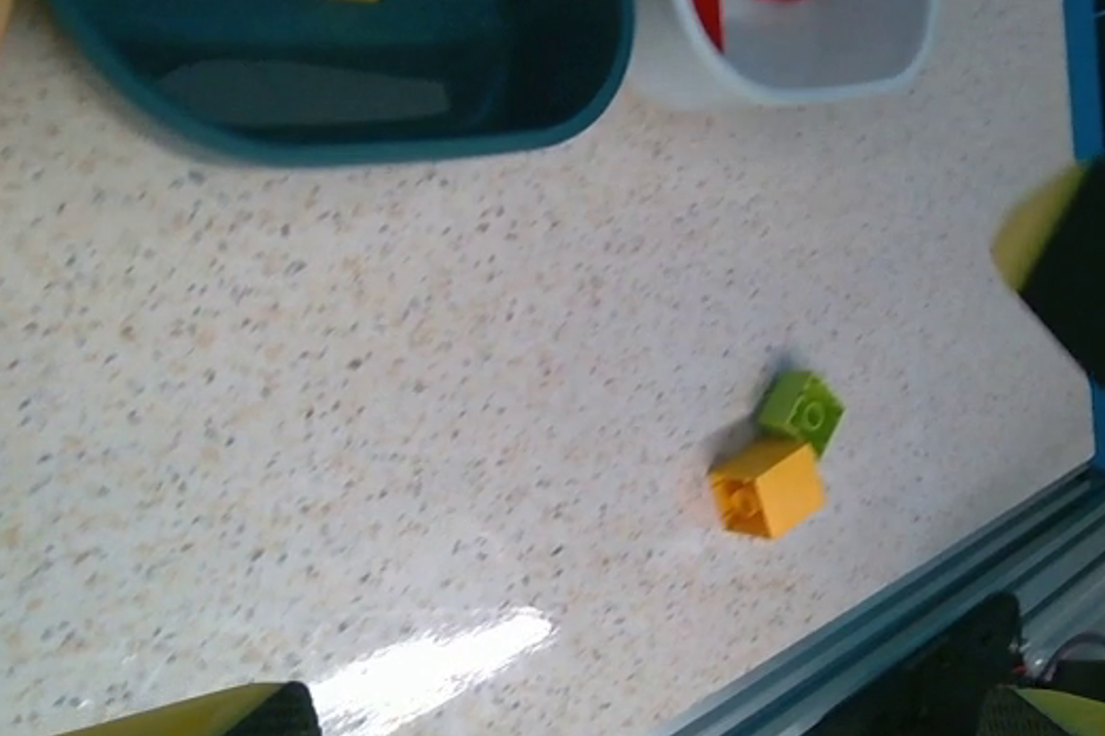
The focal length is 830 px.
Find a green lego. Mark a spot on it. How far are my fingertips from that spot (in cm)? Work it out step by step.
Where the fingertips would meet: at (647, 728), depth ≈ 9.3 cm
Green lego: at (802, 410), depth ≈ 39.4 cm
Forward = object depth − fingertip depth = 39.4 − 9.3 = 30.1 cm
Right of the fingertips ≈ 7.8 cm
Down from the fingertips ≈ -4.1 cm
Total distance = √(forward² + right² + down²) = √(30.1² + 7.8² + (-4.1)²) = 31.4 cm
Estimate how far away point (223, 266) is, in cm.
25.6
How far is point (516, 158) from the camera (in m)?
0.317
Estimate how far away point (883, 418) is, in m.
0.467
